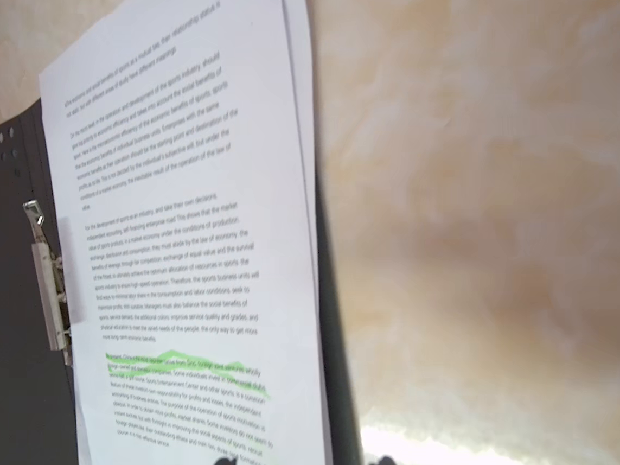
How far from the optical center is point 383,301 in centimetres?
14.3

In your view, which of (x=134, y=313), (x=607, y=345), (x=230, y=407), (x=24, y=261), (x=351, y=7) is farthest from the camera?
(x=24, y=261)

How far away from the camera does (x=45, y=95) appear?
0.27 meters

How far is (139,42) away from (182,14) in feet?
0.12

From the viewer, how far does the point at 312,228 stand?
0.16 meters

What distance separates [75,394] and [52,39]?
243mm

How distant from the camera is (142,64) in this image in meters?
0.21

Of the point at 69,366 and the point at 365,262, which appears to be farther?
the point at 69,366

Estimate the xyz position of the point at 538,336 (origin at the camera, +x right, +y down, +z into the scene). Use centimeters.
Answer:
(7.4, 3.2, 11.7)

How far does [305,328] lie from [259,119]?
90 mm

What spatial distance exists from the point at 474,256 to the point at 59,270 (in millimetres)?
287

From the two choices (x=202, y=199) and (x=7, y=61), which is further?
(x=7, y=61)

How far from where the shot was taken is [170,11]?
194 millimetres

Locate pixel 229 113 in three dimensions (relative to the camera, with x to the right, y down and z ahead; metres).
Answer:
(-0.038, -0.051, 0.176)

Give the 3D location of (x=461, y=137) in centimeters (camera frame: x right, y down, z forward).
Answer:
(5.1, -2.9, 12.7)

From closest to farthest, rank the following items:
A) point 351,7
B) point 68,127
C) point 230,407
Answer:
point 351,7 < point 230,407 < point 68,127

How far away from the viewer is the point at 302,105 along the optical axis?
0.513 feet

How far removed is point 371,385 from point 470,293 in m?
0.05

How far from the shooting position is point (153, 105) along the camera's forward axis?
205 mm

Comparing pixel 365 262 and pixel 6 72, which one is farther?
pixel 6 72

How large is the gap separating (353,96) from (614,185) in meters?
0.09

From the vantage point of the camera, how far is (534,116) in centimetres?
11.7

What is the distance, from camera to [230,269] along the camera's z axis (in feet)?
0.60
